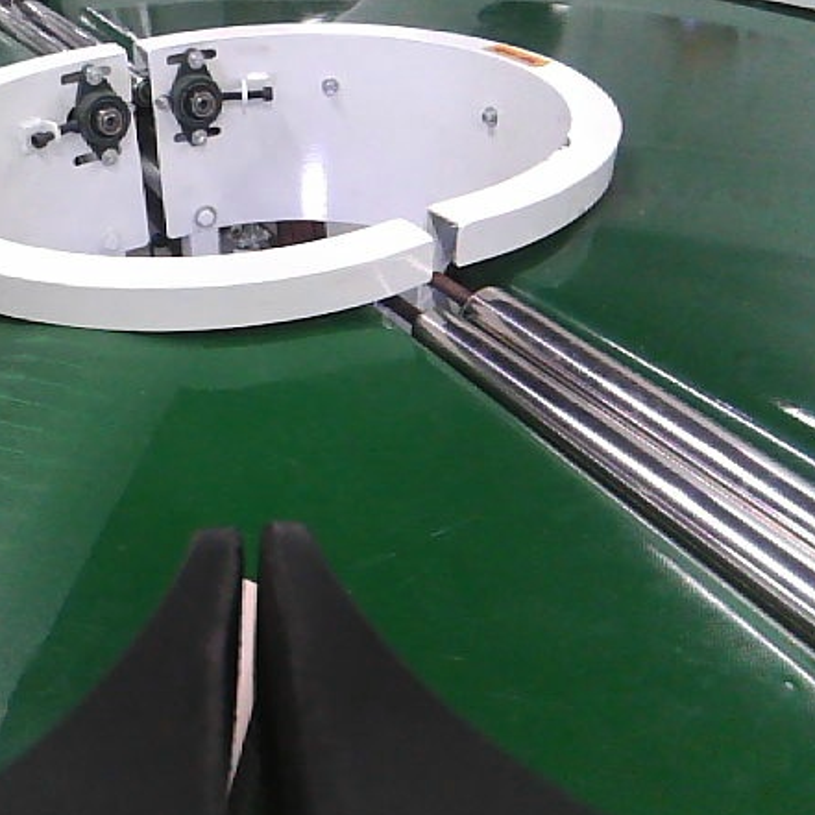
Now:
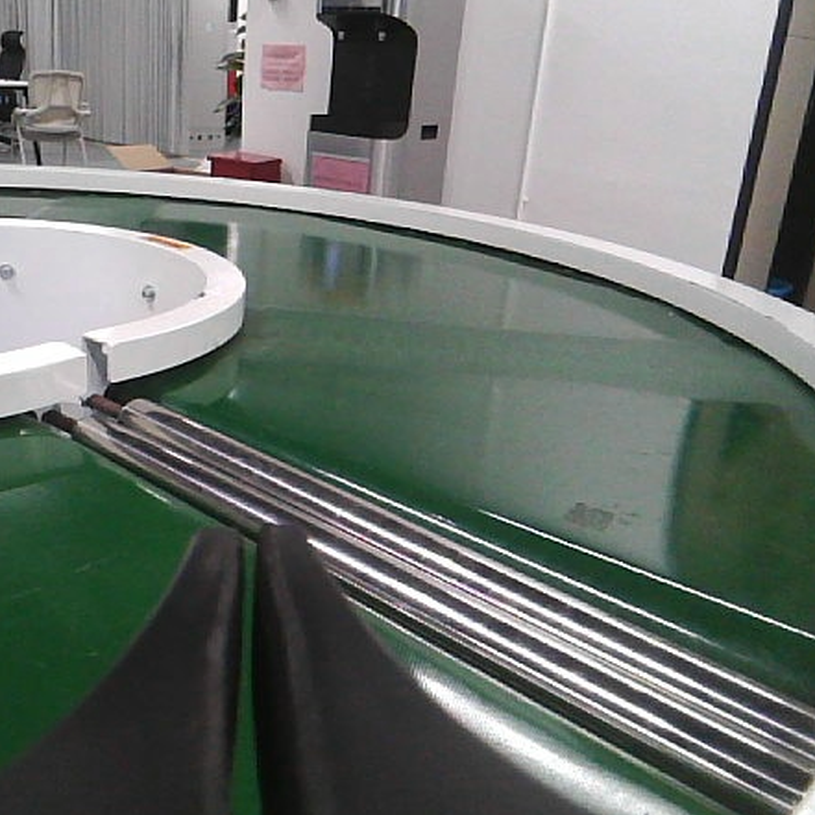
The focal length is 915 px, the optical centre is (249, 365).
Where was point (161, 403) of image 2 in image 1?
[516, 293]
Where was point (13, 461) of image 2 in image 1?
[354, 367]
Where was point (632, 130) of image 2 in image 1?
out of view
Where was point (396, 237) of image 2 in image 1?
[810, 25]
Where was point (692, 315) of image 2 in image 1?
out of view
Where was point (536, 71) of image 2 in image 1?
out of view
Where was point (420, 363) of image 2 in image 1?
out of view
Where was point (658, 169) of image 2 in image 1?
out of view
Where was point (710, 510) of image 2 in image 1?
out of view
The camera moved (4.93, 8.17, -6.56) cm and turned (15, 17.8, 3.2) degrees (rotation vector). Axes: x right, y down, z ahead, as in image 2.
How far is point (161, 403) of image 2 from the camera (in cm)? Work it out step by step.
In image 1: (516, 293)
Lens distortion: small
Corrected for the turn = (516, 293) rotated by (-15, -17.8, -3.2) degrees = (227, 528)
Disparity in y = 528 − 403 = 125 px
Pixels from centre = 528 − 365 = 163 px
Depth = (focal length × move down − pixels from centre × move ahead) ÷ disparity = (915 × 8.17 − 163 × (-6.56)) ÷ 125 = (7475.55 − (-1069.28)) ÷ 125 = 8544.83 ÷ 125 = 68.4 cm
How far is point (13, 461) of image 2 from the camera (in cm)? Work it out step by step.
In image 1: (354, 367)
Lens distortion: small
Corrected for the turn = (354, 367) rotated by (-15, -17.8, -3.2) degrees = (71, 618)
Disparity in y = 618 − 461 = 157 px
Pixels from centre = 618 − 365 = 253 px
Depth = (focal length × move down − pixels from centre × move ahead) ÷ disparity = (915 × 8.17 − 253 × (-6.56)) ÷ 157 = (7475.55 − (-1659.68)) ÷ 157 = 9135.23 ÷ 157 = 58.2 cm
